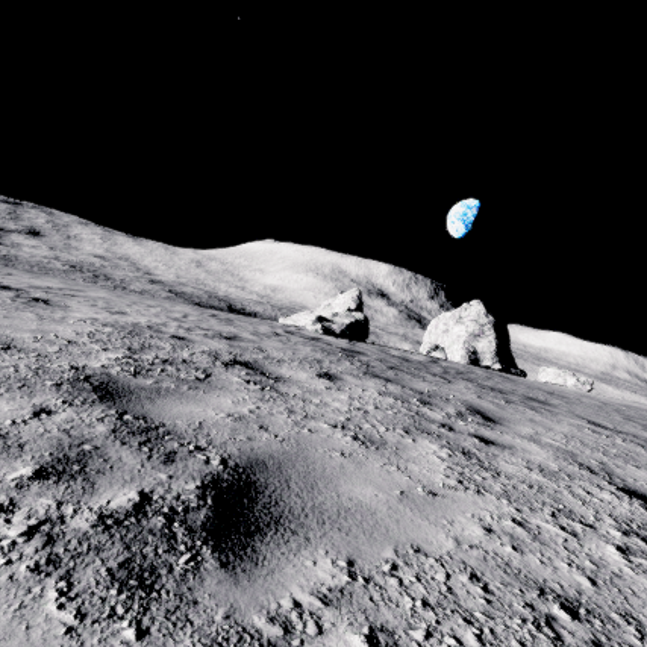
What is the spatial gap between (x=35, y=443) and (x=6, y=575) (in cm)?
102

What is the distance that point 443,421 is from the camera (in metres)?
4.67

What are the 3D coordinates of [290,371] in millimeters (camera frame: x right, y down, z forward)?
(-364, 604, 5801)

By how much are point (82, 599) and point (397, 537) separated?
4.01 ft

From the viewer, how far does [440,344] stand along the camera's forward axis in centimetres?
3718

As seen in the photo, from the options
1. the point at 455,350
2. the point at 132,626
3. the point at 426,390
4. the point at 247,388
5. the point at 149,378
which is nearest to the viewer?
the point at 132,626

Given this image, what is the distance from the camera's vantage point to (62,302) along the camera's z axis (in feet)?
27.1

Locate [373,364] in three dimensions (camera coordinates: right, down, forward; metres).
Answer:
(0.96, 0.80, 8.87)

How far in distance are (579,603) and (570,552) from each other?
49 centimetres

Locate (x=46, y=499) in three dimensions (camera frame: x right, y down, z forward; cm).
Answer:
(-99, 65, 187)

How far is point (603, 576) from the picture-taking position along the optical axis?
201 centimetres

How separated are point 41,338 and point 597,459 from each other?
5.16 m

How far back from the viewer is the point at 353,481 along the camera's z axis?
2660 mm

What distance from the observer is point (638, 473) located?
161 inches

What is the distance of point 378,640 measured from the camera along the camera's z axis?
139cm

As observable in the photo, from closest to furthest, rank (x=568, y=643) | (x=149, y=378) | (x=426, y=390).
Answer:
(x=568, y=643) → (x=149, y=378) → (x=426, y=390)

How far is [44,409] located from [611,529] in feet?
10.7

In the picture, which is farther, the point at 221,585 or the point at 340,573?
the point at 340,573

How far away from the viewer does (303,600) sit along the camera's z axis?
152 cm

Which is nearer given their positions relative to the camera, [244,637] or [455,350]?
[244,637]

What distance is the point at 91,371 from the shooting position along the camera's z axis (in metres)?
3.83

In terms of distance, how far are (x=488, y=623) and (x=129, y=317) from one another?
24.2 feet

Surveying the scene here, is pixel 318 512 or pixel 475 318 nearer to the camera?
pixel 318 512
